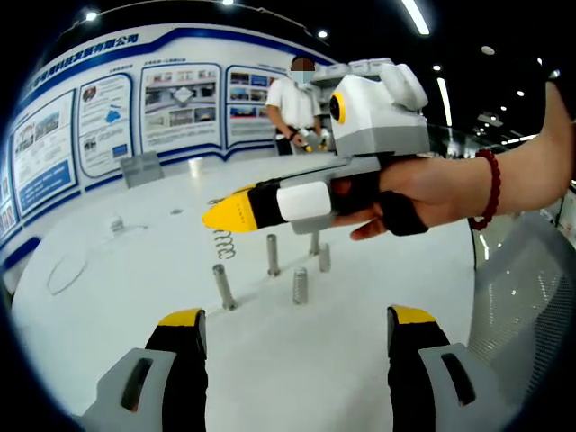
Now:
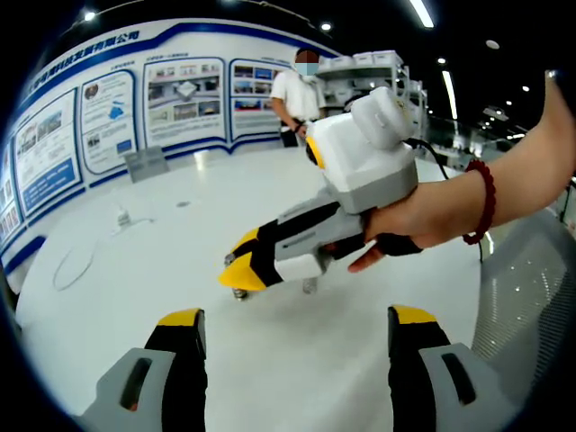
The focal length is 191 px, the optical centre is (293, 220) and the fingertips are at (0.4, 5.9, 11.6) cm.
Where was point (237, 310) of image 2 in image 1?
[232, 318]
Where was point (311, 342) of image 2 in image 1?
[309, 350]
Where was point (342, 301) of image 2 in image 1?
[339, 308]
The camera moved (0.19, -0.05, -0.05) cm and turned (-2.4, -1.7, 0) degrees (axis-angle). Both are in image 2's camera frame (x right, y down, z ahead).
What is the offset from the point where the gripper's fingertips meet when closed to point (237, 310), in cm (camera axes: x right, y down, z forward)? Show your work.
Same point in image 1: (232, 318)
Lens distortion: too large to triangulate
Depth by eye ~ 18.0 cm
Right of the camera ~ -5.9 cm
Down from the camera ~ 9.5 cm
From the fingertips = (right, down, depth) - fingertips = (-5.9, 9.5, 18.0) - (0.4, 5.9, 11.6) = (-6.3, 3.6, 6.4) cm
Is that point where the fingertips would close? no
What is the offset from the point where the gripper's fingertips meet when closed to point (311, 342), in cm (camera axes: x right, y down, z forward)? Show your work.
Same point in image 1: (309, 350)
Lens distortion: too large to triangulate
Depth by eye ~ 14.9 cm
Right of the camera ~ 1.7 cm
Down from the camera ~ 11.1 cm
From the fingertips = (right, down, depth) - fingertips = (1.7, 11.1, 14.9) - (0.4, 5.9, 11.6) = (1.3, 5.2, 3.3) cm
Is that point where the fingertips would close? no
